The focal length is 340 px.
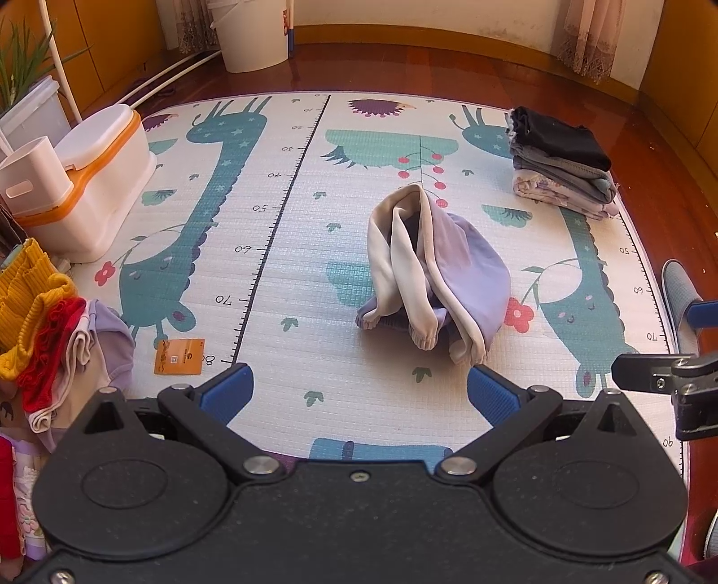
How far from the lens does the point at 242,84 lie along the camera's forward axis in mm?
1005

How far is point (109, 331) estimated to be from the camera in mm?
380

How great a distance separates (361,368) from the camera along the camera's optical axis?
0.443 metres

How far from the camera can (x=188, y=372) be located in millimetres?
436

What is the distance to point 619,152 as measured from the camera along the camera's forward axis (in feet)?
2.628

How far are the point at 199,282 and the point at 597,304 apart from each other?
69.8cm

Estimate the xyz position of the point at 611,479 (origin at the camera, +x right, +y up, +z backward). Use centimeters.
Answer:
(5.1, -3.8, -4.5)

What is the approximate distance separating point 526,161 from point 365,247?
1.265ft

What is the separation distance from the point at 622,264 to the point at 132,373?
928 millimetres

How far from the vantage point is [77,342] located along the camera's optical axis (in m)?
0.324

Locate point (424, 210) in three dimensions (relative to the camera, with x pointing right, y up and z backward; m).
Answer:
(0.088, 0.107, -0.442)

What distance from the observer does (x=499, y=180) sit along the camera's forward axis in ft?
2.156

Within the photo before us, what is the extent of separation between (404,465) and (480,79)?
4.404ft

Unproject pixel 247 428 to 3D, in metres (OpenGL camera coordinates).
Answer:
(-0.149, -0.183, -0.396)

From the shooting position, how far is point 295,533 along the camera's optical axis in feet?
0.140

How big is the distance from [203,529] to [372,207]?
60.0cm

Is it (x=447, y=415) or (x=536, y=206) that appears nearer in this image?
(x=447, y=415)

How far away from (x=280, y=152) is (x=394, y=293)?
0.495 metres

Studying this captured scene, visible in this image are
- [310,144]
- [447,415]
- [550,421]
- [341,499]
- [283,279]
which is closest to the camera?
[341,499]

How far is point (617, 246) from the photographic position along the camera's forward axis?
560 mm

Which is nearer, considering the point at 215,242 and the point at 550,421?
the point at 550,421

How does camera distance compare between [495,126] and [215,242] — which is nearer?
[215,242]

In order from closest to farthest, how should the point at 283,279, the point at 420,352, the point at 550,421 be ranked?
the point at 550,421, the point at 420,352, the point at 283,279
